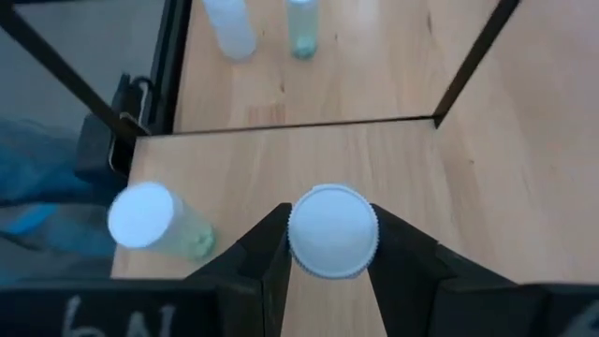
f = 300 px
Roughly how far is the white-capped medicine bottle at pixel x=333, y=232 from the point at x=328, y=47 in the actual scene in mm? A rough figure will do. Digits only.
235

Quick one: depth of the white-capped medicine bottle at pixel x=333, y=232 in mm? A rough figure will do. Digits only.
88

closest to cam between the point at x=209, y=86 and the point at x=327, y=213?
point at x=327, y=213

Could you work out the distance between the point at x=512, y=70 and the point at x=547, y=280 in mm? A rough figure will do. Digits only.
171

